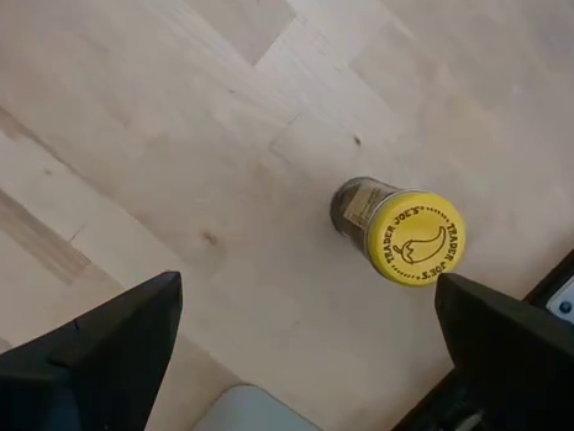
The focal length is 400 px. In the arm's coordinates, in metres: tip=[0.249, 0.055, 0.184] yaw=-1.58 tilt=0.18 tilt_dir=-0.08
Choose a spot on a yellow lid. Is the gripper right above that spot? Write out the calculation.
Yellow lid: pixel (399, 231)
Going straight down, the gripper lands at: (281, 194)
Offset right in the image ~ 0.054 m
Offset up in the image ~ -0.005 m
Image right, in the arm's axes = (cos(yaw), sin(yaw)) = (cos(-1.58), sin(-1.58)) = (-0.009, -1.000)
Image up, in the arm's axes = (-sin(yaw), cos(yaw)) = (1.000, -0.009)
Move = offset right * image right + offset up * image up = 0.054 * (-0.009, -1.000) + (-0.005) * (1.000, -0.009) = (-0.005, -0.054) m
New position = tip + move = (0.249, 0.055) + (-0.005, -0.054) = (0.244, 0.001) m
Length of the move = sqrt((-0.005)**2 + (-0.054)**2) = 0.054 m
Lined up (within 0.02 m)? 0.054 >= 0.02, so no
